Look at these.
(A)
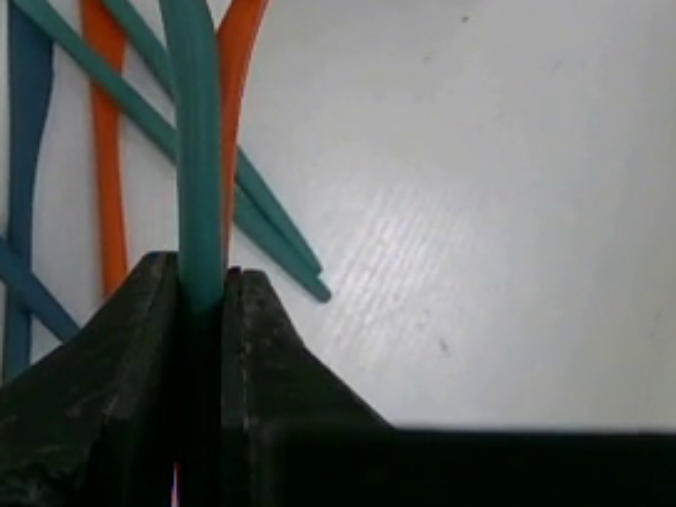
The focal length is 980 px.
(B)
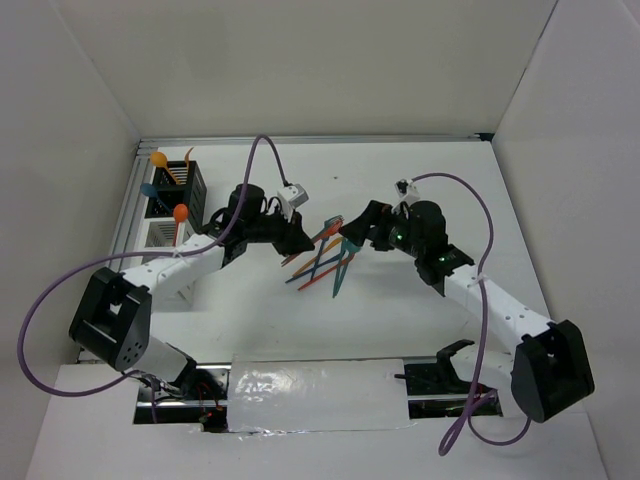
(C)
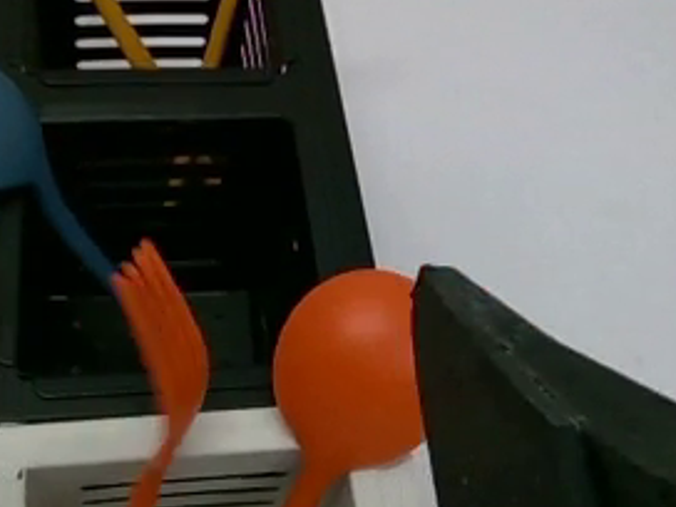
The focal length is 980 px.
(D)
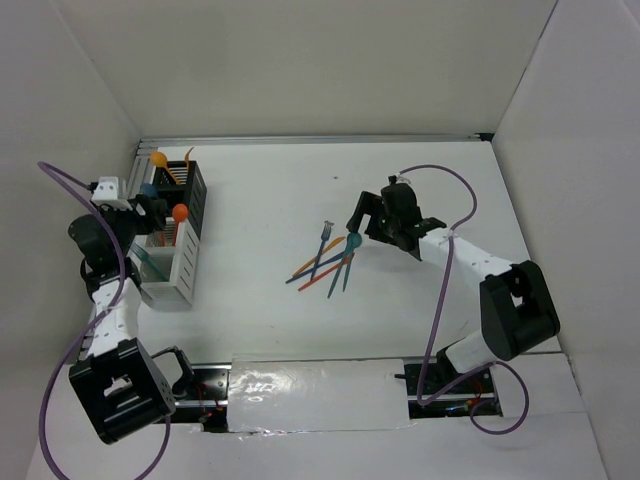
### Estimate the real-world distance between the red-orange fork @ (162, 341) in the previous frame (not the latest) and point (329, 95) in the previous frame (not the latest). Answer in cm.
approximately 9.7 centimeters

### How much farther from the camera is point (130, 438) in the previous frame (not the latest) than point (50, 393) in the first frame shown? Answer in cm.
13.0 centimeters

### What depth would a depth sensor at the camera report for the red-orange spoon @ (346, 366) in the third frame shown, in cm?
approximately 21.8 centimeters

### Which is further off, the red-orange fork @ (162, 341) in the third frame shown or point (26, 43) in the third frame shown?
point (26, 43) in the third frame shown

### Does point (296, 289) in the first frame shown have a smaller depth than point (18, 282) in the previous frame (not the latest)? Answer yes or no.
no

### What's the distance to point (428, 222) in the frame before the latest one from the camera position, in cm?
approximately 42.8 centimeters

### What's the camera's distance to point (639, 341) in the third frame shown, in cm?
approximately 41.7 centimeters

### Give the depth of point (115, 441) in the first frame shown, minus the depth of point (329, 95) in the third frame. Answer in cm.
-20.1 centimeters

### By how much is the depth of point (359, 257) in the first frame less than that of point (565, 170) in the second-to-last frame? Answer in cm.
13.5 centimeters

